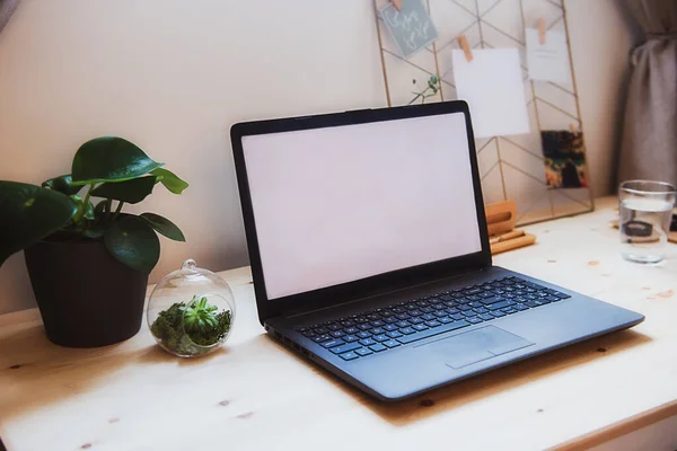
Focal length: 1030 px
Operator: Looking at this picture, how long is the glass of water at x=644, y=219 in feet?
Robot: 0.4 feet.
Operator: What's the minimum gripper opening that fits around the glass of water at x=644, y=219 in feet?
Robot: 0.2 feet.
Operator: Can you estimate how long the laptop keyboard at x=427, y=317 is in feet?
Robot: 1.0 feet.
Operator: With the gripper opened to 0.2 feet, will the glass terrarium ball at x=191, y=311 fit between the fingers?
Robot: Nope.
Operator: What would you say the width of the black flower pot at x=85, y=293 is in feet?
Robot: 0.5 feet.
